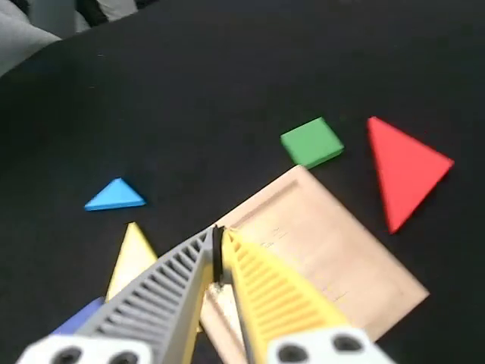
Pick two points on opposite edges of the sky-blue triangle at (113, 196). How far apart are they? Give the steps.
Actual size ≈ 2.4 cm
Edge pixels: (112, 180), (115, 208)
Size in the image = √((115 − 112)² + (208 − 180)²) = 28 px
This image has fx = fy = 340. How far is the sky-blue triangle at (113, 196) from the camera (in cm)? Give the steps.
Depth = focal length × actual size / size in the image = 340 × 2.4 / 28 = 29.1 cm
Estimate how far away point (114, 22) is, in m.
0.385
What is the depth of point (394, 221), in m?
0.232
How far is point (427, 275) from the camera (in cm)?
21.9
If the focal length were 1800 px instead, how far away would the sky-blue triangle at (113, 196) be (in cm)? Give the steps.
Depth = focal length × actual size / size in the image = 1800 × 2.4 / 28 = 154.3 cm
